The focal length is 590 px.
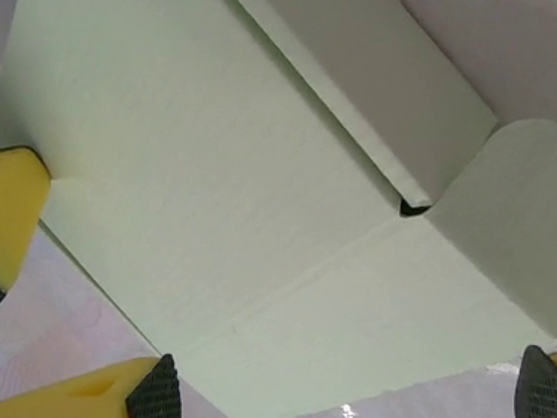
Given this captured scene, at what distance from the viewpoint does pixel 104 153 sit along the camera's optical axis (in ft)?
0.556

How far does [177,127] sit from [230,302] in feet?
0.187

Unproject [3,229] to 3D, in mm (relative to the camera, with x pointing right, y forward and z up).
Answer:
(-80, 180, -6)

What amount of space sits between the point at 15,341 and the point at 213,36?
1.403ft

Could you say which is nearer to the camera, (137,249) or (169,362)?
(169,362)

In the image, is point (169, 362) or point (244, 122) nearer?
point (169, 362)

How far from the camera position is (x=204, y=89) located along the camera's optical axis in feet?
0.425

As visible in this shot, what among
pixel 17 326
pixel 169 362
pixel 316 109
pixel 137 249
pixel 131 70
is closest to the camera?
pixel 169 362

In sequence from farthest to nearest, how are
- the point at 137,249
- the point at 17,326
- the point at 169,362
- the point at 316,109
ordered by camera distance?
the point at 17,326, the point at 137,249, the point at 316,109, the point at 169,362

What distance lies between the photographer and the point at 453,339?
125 millimetres

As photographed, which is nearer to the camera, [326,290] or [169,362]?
[169,362]

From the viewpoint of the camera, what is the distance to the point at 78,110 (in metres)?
0.166

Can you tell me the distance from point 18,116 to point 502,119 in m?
0.144

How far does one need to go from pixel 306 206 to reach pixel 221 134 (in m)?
0.025

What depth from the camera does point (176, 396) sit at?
0.318 feet

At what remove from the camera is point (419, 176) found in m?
0.110

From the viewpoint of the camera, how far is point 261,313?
16.7cm

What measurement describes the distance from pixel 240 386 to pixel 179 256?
57mm

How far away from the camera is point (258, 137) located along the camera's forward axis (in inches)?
5.00

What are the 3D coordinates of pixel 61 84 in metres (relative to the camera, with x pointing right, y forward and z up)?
(-0.058, 0.163, 0.034)

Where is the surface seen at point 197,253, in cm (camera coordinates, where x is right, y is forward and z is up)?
(-2.2, 16.9, -1.2)

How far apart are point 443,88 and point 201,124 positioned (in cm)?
5.6

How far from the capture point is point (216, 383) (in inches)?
8.47
